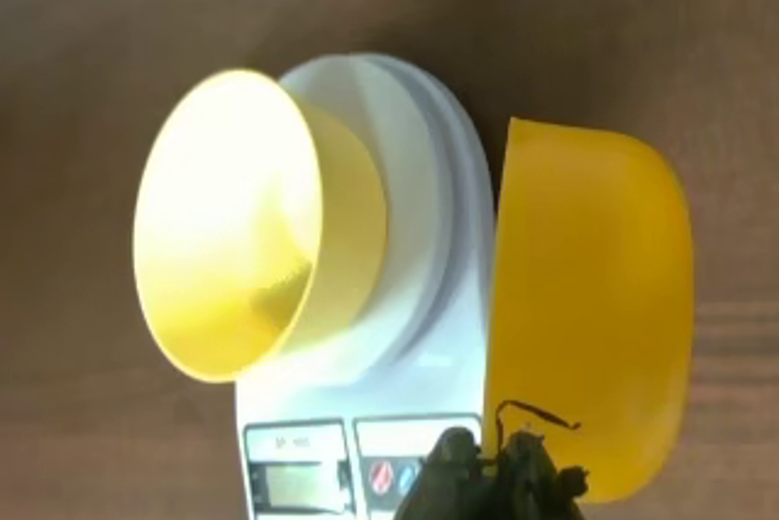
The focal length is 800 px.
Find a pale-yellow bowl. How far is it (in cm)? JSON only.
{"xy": [257, 233], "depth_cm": 35.8}
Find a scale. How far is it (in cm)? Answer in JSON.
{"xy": [345, 404], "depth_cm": 33.8}
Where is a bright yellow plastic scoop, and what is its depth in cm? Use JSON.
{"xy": [594, 264], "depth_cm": 10.9}
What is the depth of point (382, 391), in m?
0.327
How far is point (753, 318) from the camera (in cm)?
26.7
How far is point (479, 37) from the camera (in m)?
0.352
